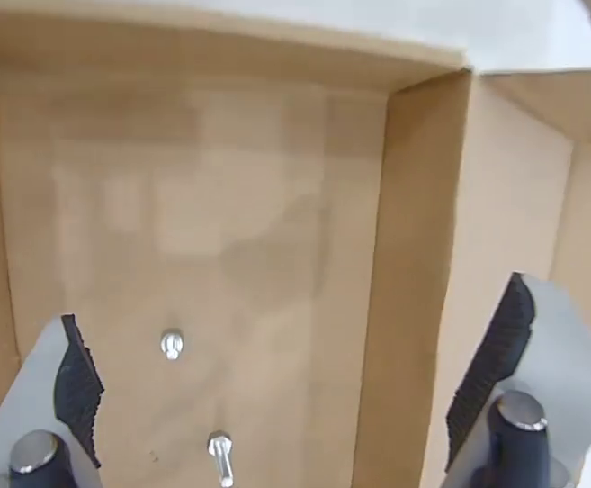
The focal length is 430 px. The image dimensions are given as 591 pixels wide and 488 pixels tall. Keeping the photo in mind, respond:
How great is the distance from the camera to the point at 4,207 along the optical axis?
0.214 metres

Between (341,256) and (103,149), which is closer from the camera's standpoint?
(103,149)

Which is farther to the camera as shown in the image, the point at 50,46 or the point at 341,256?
the point at 341,256

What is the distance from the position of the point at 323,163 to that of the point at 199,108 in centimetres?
7.2

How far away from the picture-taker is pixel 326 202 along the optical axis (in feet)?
0.840

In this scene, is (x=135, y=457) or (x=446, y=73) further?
(x=135, y=457)

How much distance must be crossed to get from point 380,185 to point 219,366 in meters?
0.144

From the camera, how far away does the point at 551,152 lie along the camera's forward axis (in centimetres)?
31.3

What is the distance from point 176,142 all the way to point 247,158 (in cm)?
3.7

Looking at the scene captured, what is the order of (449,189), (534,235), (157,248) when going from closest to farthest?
(449,189)
(157,248)
(534,235)

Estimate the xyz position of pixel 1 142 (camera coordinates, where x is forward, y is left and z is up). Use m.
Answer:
(0.210, 0.140, 0.047)

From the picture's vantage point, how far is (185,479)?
0.260 metres

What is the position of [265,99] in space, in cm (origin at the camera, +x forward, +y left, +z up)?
(23.8, 1.8, 7.5)

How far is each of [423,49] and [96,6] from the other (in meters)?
0.125

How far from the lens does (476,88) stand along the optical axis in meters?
0.201

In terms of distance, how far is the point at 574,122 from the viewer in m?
0.280

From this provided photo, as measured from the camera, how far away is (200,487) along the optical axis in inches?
10.35

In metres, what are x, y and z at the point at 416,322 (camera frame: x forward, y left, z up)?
(0.235, -0.064, -0.044)

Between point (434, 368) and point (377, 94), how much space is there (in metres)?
0.154

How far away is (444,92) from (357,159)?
6.1 cm

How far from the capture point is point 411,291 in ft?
0.780

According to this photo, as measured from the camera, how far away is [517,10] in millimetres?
271

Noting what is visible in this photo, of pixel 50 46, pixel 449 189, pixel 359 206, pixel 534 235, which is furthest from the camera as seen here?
pixel 534 235
